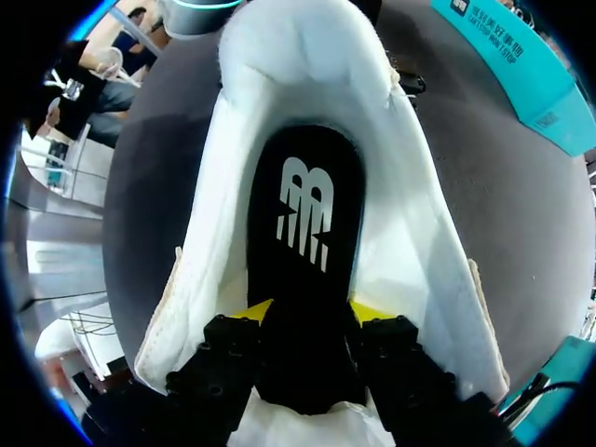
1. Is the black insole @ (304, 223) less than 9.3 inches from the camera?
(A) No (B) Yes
(B)
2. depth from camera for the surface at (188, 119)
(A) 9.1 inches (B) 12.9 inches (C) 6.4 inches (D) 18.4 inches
(C)
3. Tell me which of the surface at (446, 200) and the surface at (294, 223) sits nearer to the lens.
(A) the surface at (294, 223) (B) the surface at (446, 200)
(A)
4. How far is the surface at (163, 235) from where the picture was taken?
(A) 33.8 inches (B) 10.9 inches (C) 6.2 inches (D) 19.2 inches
(C)
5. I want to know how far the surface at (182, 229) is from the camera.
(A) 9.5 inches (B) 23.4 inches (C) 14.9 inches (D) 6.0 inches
(D)
